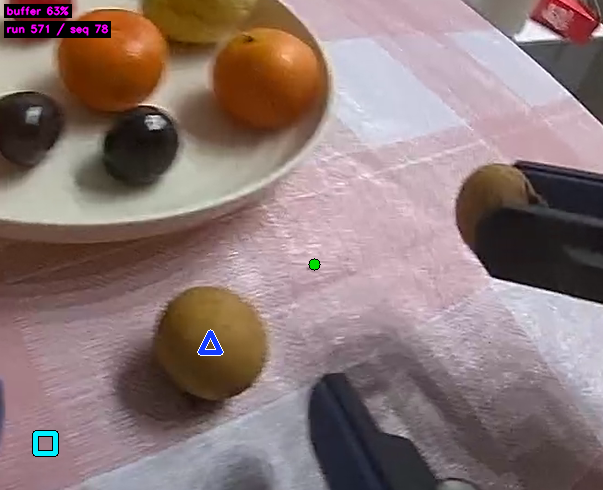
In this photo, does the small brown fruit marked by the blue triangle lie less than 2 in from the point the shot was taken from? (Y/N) N
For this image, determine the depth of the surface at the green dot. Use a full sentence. The surface at the green dot has a depth from the camera of 7 in.
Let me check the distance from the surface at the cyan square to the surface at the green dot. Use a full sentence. As the crow flies, the surface at the cyan square to the surface at the green dot is 4 in.
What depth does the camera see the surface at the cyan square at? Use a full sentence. The camera is separated from the surface at the cyan square by 5 in.
